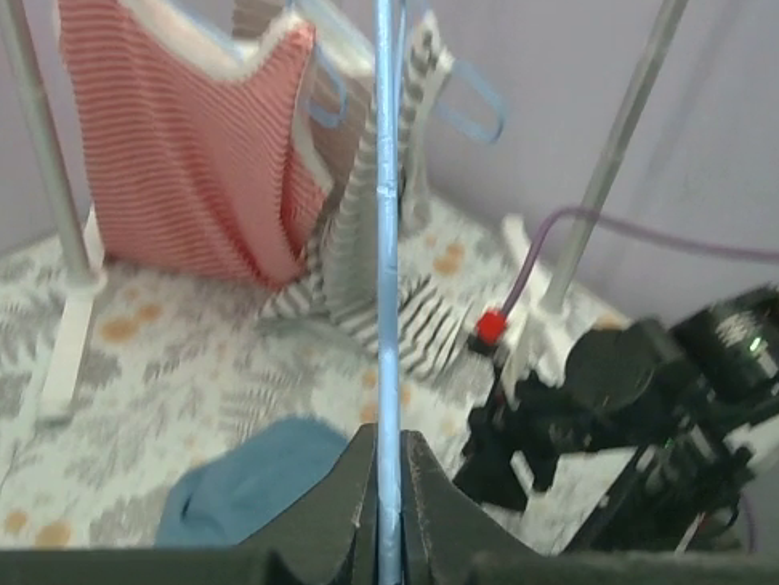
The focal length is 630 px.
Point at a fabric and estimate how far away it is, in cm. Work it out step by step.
Location: (226, 499)
Opposite edges: (156, 540), (341, 434)
Size in the image = √((341 - 156)² + (540 - 434)²) = 213 px
Real size ≈ 19.6 cm
Distance = focal length · real size / size in the image = 630 · 19.6 / 213 = 58.0 cm
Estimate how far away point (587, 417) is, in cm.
45.8
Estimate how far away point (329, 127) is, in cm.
57.6
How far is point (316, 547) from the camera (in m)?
0.078
